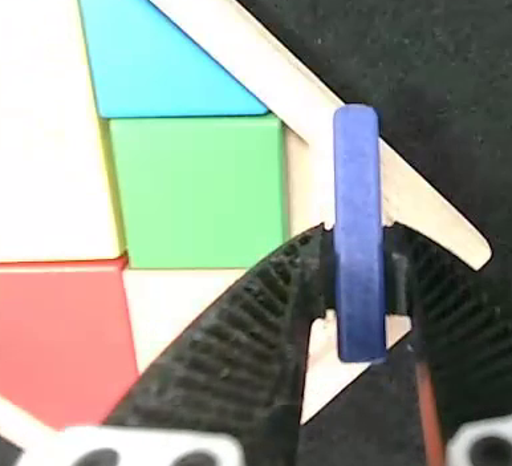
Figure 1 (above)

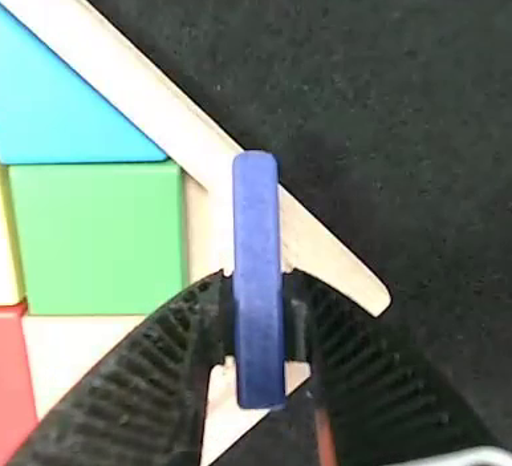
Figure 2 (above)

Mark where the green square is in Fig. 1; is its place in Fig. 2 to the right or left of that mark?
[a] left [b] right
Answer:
a
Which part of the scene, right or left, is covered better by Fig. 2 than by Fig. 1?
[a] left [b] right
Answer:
b
